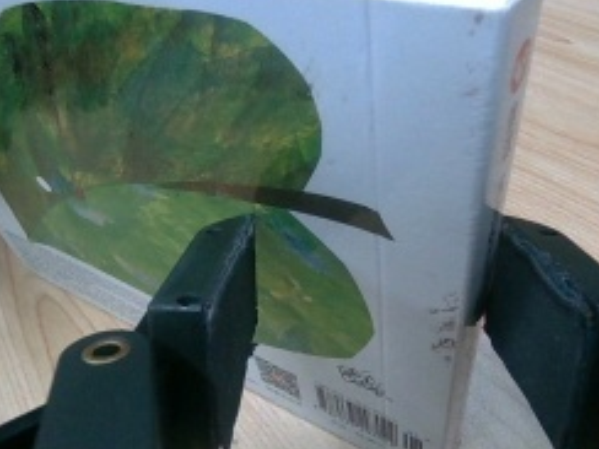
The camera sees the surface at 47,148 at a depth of 0.139 m.
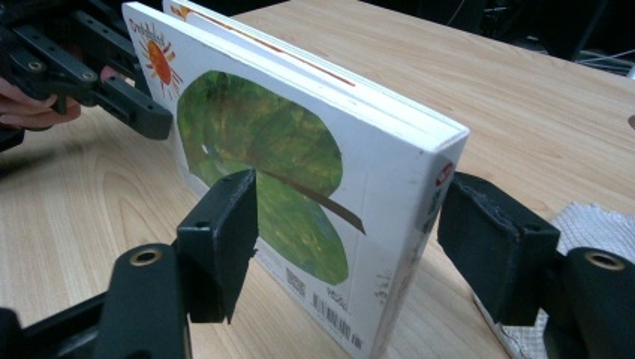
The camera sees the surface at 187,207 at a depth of 0.233 m.
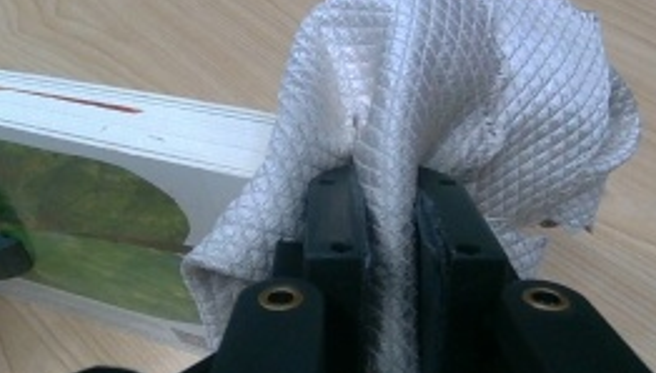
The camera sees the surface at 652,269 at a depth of 0.220 m.
